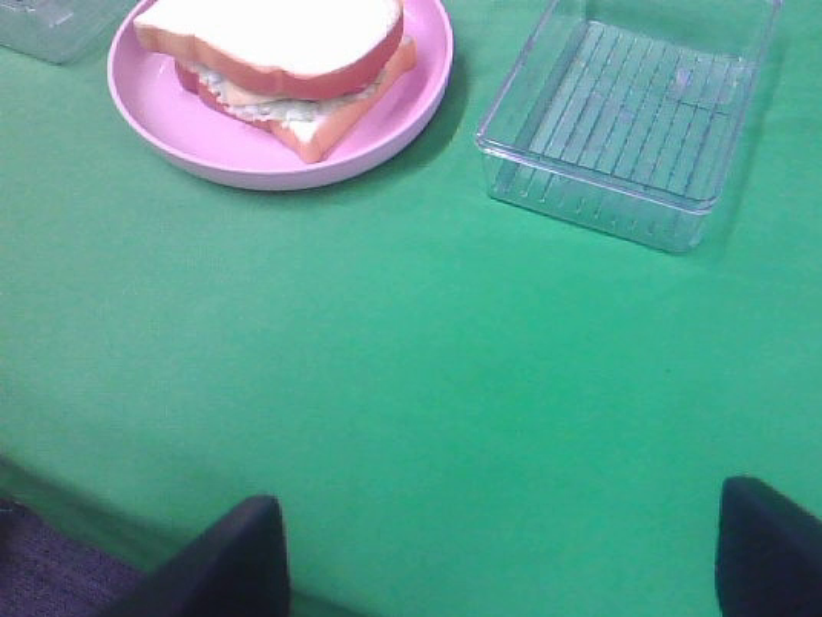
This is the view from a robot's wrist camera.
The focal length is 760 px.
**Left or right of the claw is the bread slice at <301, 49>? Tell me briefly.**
Looks like left.

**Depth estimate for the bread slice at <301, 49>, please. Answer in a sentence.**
The bread slice at <301, 49> sits about 42.9cm away.

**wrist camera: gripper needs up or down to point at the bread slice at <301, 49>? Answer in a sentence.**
It's up.

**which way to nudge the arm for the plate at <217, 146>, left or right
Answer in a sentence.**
I'm going with left.

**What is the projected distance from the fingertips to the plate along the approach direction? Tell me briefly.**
Around 36.6cm forward.

